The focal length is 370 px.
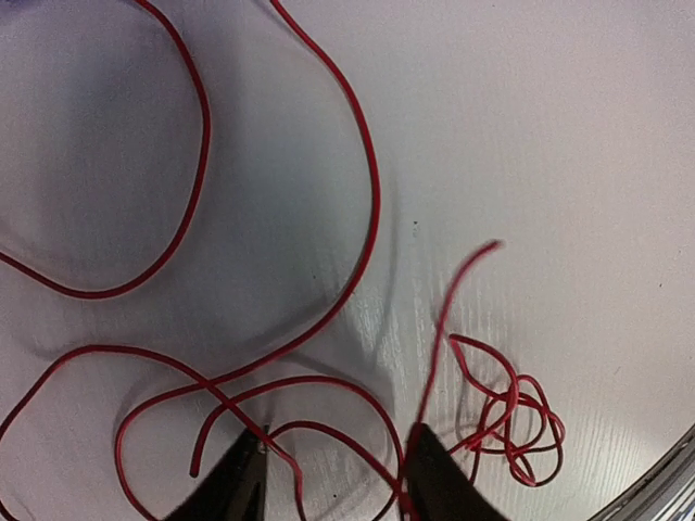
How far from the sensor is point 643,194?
0.423 feet

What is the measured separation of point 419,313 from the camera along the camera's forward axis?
0.105 metres

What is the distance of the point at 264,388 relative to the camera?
97 millimetres

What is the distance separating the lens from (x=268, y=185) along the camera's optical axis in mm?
92

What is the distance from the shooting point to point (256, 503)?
0.261 ft

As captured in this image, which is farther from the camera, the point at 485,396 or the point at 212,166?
the point at 485,396

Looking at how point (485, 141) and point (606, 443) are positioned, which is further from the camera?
point (606, 443)

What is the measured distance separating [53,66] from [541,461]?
22.9 cm

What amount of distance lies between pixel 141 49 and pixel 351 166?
0.222 feet

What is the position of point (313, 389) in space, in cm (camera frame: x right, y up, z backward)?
(-0.7, -3.8, -10.0)

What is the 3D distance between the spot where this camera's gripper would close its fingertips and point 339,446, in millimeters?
12

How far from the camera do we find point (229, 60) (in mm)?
87

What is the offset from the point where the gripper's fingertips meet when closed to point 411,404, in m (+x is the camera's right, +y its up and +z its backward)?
(0.023, 0.006, -0.015)

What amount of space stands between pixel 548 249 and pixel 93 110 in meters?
0.149

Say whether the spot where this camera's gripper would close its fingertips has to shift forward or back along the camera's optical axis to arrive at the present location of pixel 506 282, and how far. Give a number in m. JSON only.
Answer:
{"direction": "forward", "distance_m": 0.019}

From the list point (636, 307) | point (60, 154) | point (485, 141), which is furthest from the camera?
point (636, 307)

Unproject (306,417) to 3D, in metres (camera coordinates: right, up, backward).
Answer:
(-0.009, -0.047, -0.100)

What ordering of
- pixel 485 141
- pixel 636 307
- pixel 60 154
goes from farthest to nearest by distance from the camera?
1. pixel 636 307
2. pixel 485 141
3. pixel 60 154

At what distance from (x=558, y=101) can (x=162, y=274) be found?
14.4 cm

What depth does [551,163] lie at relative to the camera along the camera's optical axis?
113 millimetres

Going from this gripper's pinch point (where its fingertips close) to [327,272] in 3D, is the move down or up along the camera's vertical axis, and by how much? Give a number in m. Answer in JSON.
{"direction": "up", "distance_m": 0.048}

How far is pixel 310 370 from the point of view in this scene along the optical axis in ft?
0.325

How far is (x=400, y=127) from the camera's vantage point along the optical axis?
0.326ft

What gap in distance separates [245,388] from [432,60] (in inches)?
4.34

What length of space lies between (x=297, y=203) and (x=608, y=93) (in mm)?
142

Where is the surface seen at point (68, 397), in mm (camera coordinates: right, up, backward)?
(-79, -42, -83)

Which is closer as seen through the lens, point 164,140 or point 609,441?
point 164,140
